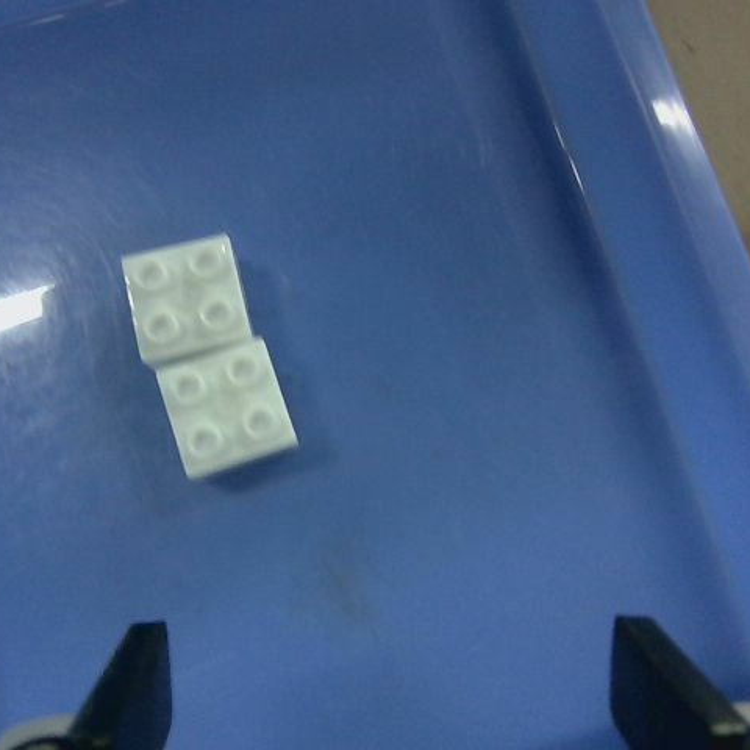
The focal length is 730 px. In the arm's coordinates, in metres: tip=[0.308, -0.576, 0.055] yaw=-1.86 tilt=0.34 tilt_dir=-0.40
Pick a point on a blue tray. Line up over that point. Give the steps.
Blue tray: pixel (553, 422)
Where the gripper would land: (367, 612)
Gap right in the picture ≈ 0.059 m
Gap up in the picture ≈ 0.055 m
Picture right, in the arm's axes = (cos(yaw), sin(yaw)) = (cos(-1.86), sin(-1.86)) = (-0.285, -0.958)
Picture up, in the arm's axes = (-sin(yaw), cos(yaw)) = (0.958, -0.285)
Move = gap right · picture right + gap up · picture up = 0.059 · (-0.285, -0.958) + 0.055 · (0.958, -0.285) = (0.036, -0.072) m
Goal = tip + move = (0.308, -0.576) + (0.036, -0.072) = (0.344, -0.648) m
Distance to move = √(0.036² + (-0.072)²) = 0.080 m
Lined up to begin with (within 0.02 m)? 0.080 ≥ 0.02, so no
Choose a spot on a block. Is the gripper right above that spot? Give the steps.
Block: pixel (224, 399)
Where the gripper would land: (367, 612)
Gap right in the picture ≈ -0.041 m
Gap up in the picture ≈ 0.061 m
Picture right, in the arm's axes = (cos(yaw), sin(yaw)) = (cos(-1.86), sin(-1.86)) = (-0.285, -0.958)
Picture up, in the arm's axes = (-sin(yaw), cos(yaw)) = (0.958, -0.285)
Move = gap right · picture right + gap up · picture up = -0.041 · (-0.285, -0.958) + 0.061 · (0.958, -0.285) = (0.070, 0.022) m
Goal = tip + move = (0.308, -0.576) + (0.070, 0.022) = (0.378, -0.554) m
Distance to move = √(0.070² + 0.022²) = 0.073 m
Lined up (within 0.02 m)? 0.073 ≥ 0.02, so no
